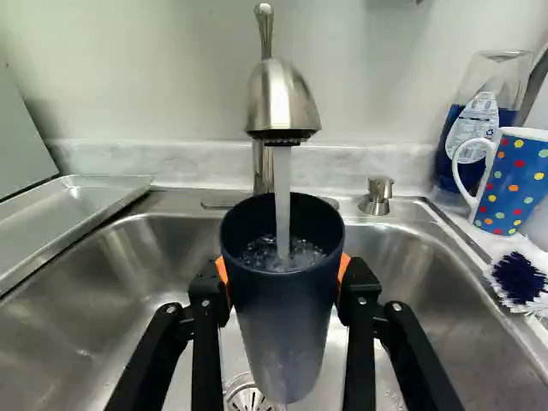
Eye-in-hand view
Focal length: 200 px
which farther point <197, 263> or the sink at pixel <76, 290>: Point <197, 263>
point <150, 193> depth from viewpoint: 43.7 cm
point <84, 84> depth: 41.0 cm
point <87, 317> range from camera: 30.9 cm
